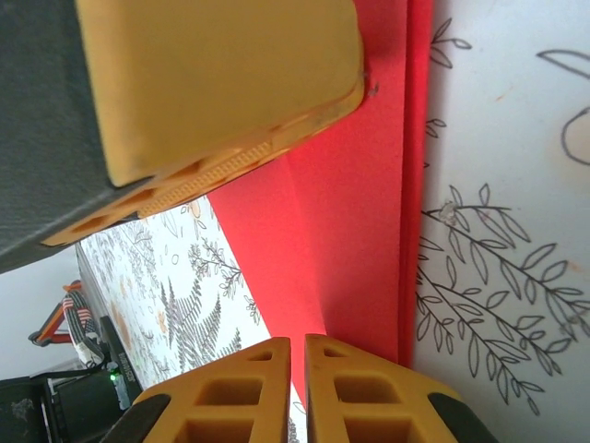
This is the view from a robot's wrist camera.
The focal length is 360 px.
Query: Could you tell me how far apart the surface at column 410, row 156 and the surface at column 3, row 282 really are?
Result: 70 cm
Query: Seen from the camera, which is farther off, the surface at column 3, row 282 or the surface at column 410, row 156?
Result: the surface at column 3, row 282
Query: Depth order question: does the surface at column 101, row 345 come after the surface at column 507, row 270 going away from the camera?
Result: yes
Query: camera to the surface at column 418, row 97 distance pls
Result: 6 cm
